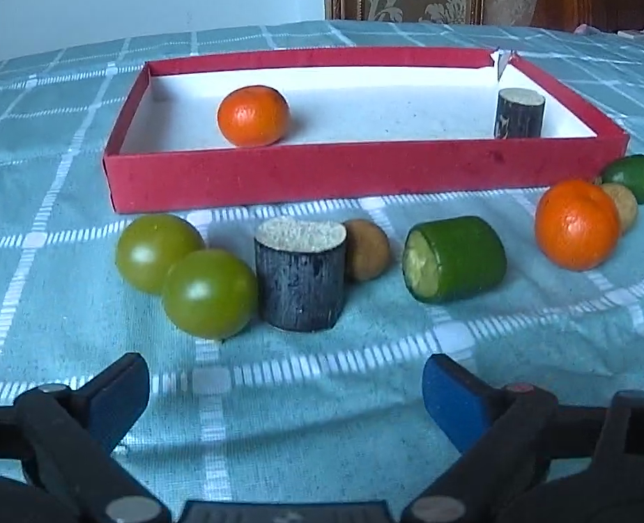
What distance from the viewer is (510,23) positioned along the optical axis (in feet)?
3.85

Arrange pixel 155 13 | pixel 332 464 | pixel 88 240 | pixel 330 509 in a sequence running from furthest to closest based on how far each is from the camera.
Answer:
pixel 155 13 > pixel 88 240 > pixel 332 464 > pixel 330 509

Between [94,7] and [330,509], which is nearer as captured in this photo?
[330,509]

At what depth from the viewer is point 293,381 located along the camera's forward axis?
0.18 metres

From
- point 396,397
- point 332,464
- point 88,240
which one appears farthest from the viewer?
point 88,240

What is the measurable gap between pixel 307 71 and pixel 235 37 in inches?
9.65

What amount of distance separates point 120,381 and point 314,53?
0.36 m

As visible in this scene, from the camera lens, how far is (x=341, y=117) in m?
0.37

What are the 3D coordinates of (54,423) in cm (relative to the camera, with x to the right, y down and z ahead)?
(-4.7, 3.0, 8.1)

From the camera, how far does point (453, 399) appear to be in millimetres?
124

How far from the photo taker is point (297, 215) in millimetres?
265

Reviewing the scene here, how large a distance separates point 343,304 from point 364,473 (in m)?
0.08

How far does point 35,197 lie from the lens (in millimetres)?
277

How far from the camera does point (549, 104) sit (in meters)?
0.38

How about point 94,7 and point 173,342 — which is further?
point 94,7

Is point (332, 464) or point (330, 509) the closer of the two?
point (330, 509)

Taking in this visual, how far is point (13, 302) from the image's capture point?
7.99 inches

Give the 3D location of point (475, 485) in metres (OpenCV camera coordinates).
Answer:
(0.023, 0.033, 0.069)

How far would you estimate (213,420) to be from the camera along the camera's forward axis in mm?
163

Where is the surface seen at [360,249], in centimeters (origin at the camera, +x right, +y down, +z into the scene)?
(1.6, -0.5, 21.0)

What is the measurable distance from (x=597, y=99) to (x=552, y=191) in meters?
0.32

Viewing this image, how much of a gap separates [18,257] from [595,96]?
0.52 meters

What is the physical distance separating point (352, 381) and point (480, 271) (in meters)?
0.07
